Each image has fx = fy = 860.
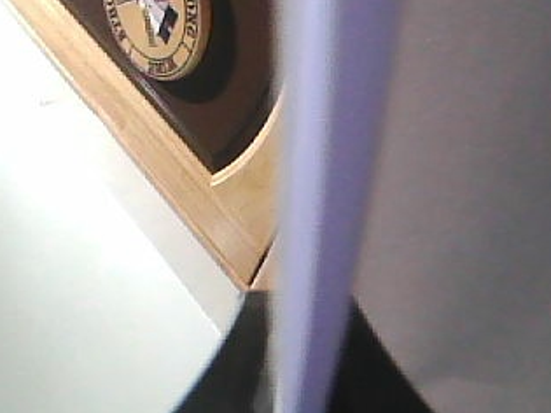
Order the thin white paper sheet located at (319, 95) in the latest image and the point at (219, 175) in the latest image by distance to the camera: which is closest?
The thin white paper sheet located at (319, 95) in the latest image is nearer.
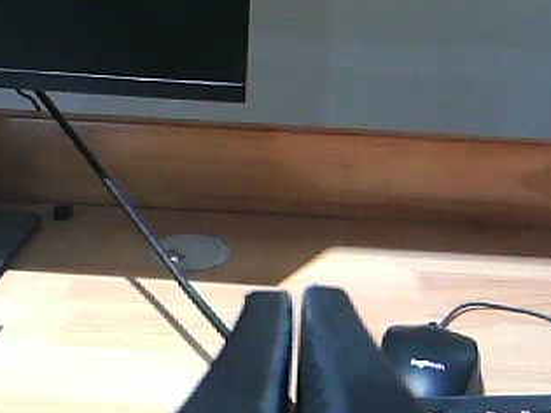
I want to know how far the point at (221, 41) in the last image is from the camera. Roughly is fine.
Around 549 mm.
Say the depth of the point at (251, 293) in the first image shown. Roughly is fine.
It's roughly 115 mm from the lens.
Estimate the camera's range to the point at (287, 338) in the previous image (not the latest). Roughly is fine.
105 mm from the camera.
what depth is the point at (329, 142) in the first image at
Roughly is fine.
194 mm.
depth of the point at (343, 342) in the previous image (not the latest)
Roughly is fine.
Estimated at 101 mm.
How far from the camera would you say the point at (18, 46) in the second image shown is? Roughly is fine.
Looks like 560 mm.
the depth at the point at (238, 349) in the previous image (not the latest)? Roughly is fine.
It's 99 mm away.
